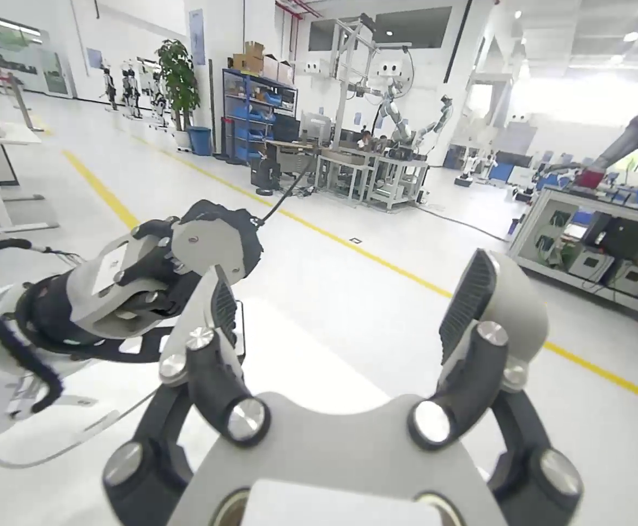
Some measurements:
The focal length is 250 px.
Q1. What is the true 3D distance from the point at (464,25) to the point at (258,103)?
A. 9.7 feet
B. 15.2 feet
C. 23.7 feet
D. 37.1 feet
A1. B

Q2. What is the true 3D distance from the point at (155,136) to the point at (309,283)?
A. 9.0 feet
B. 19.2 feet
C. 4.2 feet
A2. B

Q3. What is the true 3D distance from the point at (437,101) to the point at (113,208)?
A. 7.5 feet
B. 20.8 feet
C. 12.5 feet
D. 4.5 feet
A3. B

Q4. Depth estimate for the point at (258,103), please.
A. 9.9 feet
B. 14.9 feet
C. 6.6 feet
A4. B

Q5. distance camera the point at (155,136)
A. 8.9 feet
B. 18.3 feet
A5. B

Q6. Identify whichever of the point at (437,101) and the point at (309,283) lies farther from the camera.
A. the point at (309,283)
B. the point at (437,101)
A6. B

